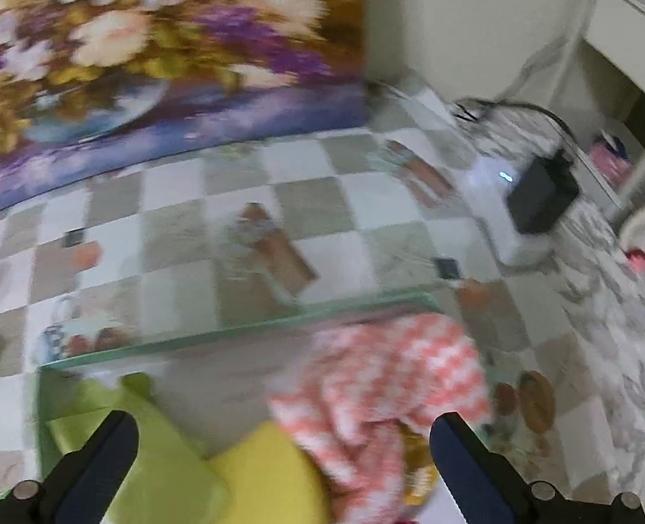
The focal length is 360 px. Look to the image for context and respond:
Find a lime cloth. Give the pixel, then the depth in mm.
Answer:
(151,459), 172 mm

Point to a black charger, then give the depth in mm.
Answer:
[542,198], 254 mm

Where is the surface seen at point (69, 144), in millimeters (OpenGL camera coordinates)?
(-258, 135, -296)

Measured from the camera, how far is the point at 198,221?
300mm

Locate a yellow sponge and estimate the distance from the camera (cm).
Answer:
(269, 506), 14.2 cm

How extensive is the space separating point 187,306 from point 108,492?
196 millimetres

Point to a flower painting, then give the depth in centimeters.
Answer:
(98,42), 24.1 centimeters

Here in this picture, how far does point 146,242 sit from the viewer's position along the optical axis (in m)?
0.29

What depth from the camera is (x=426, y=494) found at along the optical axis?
7.28 inches

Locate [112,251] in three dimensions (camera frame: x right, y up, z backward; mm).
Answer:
(-184, 14, -280)

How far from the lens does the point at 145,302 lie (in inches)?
10.15

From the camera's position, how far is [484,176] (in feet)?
1.10

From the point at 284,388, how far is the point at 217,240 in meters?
0.14

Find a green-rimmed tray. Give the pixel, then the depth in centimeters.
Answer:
(228, 333), 22.6 centimeters

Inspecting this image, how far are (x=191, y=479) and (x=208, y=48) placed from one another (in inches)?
13.64

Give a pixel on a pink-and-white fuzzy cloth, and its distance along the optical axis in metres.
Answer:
[392, 389], 0.197 metres

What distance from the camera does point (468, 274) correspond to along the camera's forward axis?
29.7 cm

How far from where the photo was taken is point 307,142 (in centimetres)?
36.8

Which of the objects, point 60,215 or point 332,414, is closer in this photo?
point 332,414

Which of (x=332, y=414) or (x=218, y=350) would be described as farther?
(x=218, y=350)

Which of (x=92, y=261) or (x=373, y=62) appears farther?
(x=373, y=62)

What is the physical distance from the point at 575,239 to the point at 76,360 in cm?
49.7

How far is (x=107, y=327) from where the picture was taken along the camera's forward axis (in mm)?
244
